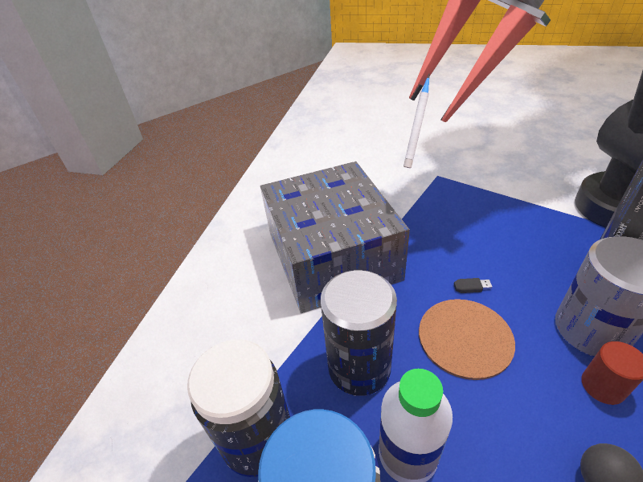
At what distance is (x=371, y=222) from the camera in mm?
471

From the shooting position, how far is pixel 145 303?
5.709ft

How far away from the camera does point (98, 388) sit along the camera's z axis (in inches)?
17.39

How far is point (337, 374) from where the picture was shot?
397 millimetres

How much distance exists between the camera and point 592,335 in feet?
1.333

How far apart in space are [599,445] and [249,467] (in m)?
0.289

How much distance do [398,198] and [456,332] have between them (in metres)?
0.254

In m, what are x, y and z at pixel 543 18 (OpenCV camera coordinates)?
(0.184, -0.185, 0.339)

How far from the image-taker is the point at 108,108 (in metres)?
2.485

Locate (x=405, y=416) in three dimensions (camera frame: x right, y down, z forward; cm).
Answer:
(6.0, 12.6, 29.4)

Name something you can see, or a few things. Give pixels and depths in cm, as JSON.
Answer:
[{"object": "USB stick", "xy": [472, 285], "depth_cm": 49.5}, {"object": "bottle", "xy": [414, 426], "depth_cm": 29.2}, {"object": "jar", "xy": [237, 401], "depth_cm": 29.0}, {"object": "box", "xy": [333, 230], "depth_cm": 46.7}]

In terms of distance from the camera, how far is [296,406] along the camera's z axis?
41.1cm

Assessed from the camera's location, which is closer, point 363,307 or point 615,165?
point 363,307

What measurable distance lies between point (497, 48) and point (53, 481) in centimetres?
55.9

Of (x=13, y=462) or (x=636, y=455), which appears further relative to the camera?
(x=13, y=462)

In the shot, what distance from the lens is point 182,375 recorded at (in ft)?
1.462

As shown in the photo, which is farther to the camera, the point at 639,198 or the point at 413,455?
the point at 639,198

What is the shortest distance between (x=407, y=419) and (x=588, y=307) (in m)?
0.230
